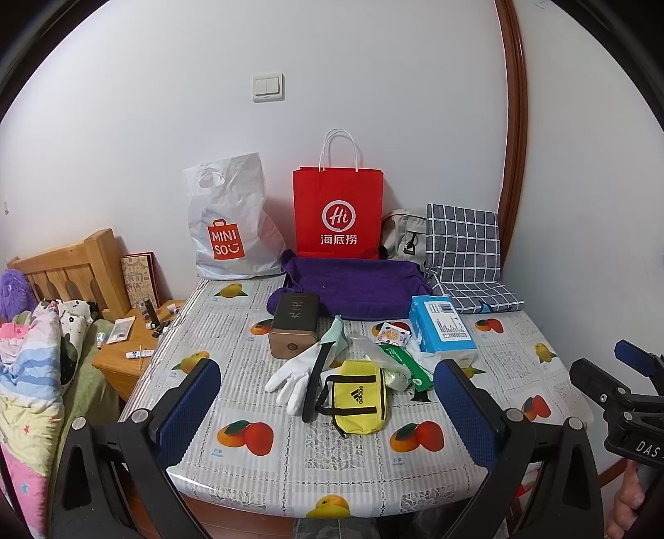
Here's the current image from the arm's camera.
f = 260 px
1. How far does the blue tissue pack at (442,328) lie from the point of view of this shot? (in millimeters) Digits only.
422
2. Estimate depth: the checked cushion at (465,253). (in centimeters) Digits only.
63.0
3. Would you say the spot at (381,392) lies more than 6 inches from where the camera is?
Yes
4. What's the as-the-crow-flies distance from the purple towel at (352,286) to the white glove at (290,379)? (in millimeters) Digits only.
338
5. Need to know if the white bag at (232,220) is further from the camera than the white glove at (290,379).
Yes
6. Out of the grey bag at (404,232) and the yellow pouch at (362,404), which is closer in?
yellow pouch
